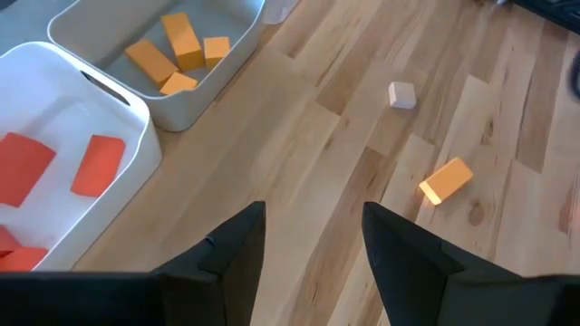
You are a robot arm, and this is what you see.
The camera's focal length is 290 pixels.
- right or left: where does the small pale block at (401, 90) have to go to get to the orange-yellow cube at (179, 32)?
= left
- With this view, which vertical direction should the gripper go to line up with the small pale block at (401, 90)?
= up
- Will moving the gripper forward by 60 centimetres undershoot the small pale block at (401, 90) at the fingertips?
= No
- Would advancing the gripper 10 centimetres along its pointing direction leave the fingertips short of the point level with the orange-yellow cube at (179, 32)?
= Yes
- Should the gripper go down or up in the frame to widen its gap from the orange-yellow cube at (179, 32)?
= down
